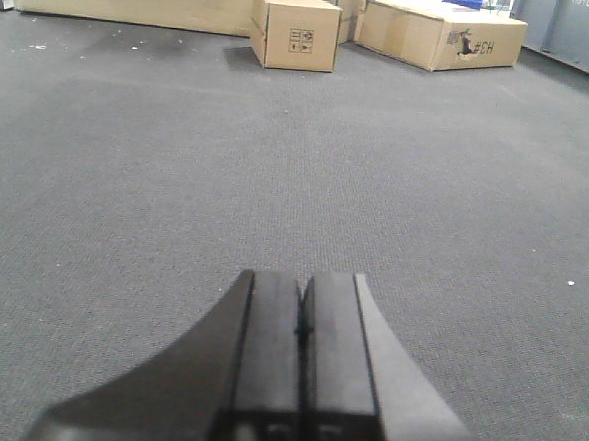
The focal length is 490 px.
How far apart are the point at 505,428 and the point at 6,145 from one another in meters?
0.440

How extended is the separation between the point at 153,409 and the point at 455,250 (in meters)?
0.345

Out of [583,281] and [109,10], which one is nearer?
[583,281]

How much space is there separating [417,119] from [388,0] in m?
0.471

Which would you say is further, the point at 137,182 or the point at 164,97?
the point at 164,97

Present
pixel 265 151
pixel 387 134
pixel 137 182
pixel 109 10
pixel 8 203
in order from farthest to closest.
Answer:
1. pixel 109 10
2. pixel 387 134
3. pixel 265 151
4. pixel 137 182
5. pixel 8 203

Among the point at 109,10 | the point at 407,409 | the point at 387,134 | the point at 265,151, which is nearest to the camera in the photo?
the point at 407,409

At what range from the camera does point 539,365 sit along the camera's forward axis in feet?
0.944

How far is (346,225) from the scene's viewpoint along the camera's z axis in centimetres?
39.5

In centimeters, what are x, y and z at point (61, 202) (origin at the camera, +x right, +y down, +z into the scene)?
(-17.3, -1.4, 37.0)

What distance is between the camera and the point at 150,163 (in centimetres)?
44.5

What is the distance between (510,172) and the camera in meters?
0.530

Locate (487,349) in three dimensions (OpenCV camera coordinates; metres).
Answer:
(0.112, 0.075, 0.293)

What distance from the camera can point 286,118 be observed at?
58.8 cm

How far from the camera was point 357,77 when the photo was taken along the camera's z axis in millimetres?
791

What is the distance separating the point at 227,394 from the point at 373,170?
0.430 metres

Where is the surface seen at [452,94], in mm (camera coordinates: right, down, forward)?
(246, -197, 771)

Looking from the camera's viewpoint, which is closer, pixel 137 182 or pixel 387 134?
pixel 137 182

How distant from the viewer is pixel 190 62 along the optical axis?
0.750m

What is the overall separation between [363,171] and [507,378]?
0.254m

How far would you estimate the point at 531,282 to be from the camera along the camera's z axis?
1.181 ft

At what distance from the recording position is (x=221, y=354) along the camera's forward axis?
88 mm
